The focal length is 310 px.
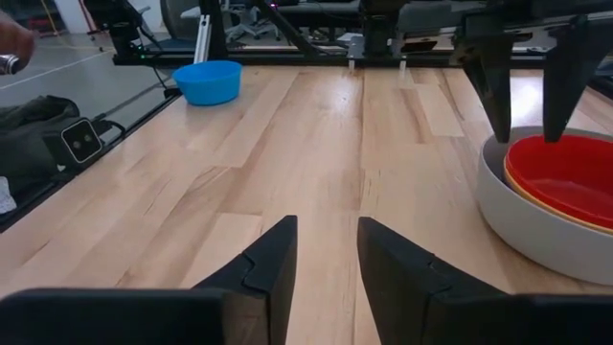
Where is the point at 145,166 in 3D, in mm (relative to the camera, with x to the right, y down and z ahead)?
(-197, -9, 382)

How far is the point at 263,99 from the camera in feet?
1.777

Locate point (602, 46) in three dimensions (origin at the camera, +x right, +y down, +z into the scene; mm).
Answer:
(187, -79, 192)

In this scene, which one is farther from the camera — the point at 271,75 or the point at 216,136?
the point at 271,75

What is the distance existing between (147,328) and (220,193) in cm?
31.0

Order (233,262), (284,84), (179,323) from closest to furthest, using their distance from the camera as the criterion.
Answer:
(179,323) → (233,262) → (284,84)

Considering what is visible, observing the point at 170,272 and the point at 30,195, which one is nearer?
the point at 170,272

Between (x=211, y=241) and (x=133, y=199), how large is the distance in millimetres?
117

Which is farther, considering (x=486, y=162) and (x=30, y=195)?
(x=30, y=195)

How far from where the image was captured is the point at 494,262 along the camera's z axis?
0.254 m

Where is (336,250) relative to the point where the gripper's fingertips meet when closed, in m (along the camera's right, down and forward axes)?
(0.018, 0.048, 0.159)

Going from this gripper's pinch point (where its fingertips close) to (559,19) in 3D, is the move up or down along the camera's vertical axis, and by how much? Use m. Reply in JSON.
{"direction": "up", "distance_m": 0.121}

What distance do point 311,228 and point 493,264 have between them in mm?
155

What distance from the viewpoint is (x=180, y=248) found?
274 millimetres

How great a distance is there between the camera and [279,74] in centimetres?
65.0

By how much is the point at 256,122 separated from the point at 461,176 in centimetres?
28.9

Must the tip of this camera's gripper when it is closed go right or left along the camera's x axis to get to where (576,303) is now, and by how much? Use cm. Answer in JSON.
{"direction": "right", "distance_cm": 1.9}

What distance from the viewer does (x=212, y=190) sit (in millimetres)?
339

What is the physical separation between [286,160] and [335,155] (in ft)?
0.201

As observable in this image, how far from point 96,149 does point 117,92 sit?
269.1 centimetres

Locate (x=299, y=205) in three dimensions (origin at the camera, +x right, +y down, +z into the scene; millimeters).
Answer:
(-4, 32, 316)

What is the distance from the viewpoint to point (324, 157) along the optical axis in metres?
0.384

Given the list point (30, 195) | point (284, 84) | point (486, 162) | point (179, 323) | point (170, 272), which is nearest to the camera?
point (179, 323)

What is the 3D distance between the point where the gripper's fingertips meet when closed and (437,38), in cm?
18.6

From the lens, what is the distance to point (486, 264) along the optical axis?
0.826ft

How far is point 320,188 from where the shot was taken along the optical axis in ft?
1.102

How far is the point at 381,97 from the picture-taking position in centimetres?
53.0
